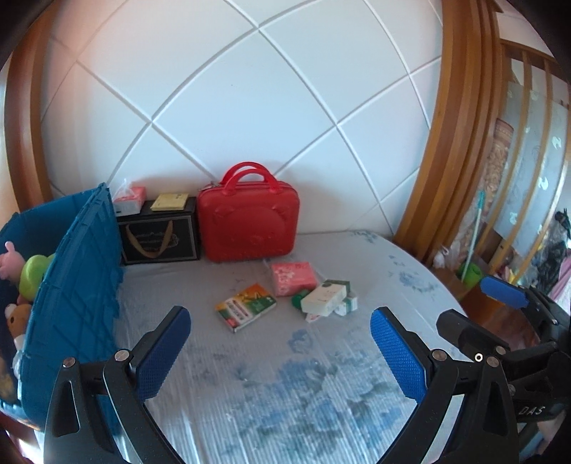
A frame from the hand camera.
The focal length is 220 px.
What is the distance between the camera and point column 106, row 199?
approx. 41.0 centimetres
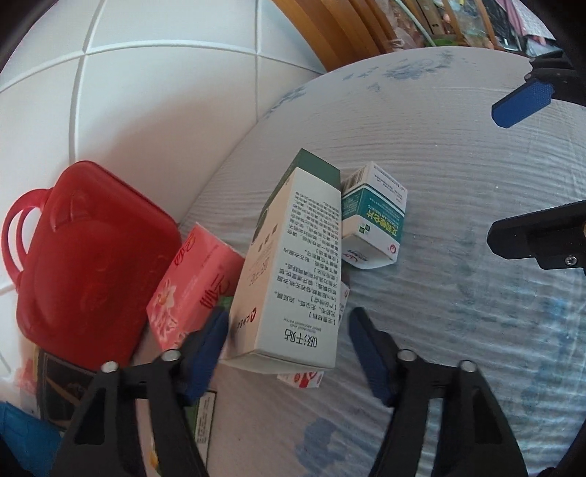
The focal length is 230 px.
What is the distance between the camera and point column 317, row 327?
approx. 8.6 centimetres
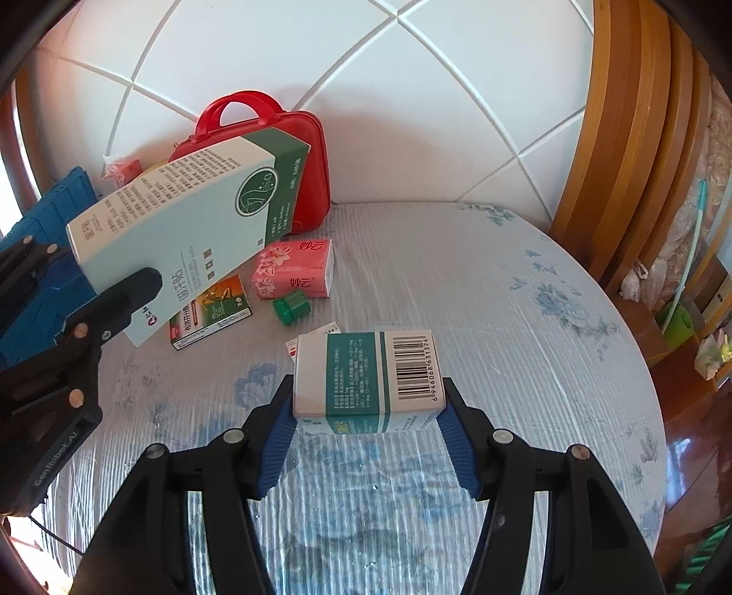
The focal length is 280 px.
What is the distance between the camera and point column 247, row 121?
approx. 38.2 centimetres
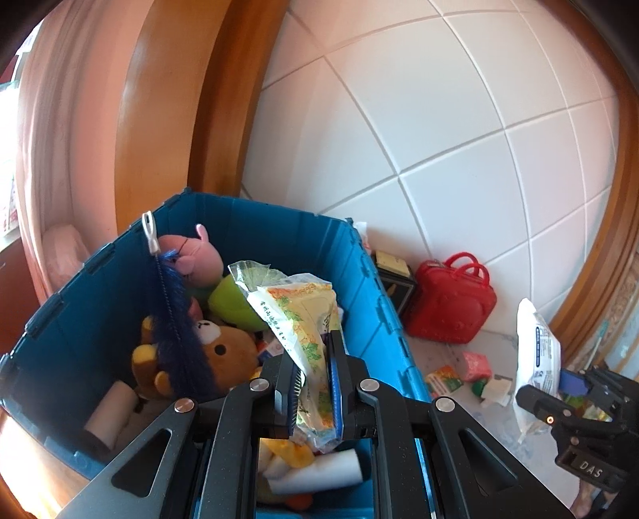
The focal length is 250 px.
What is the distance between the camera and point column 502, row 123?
approx. 53.1 centimetres
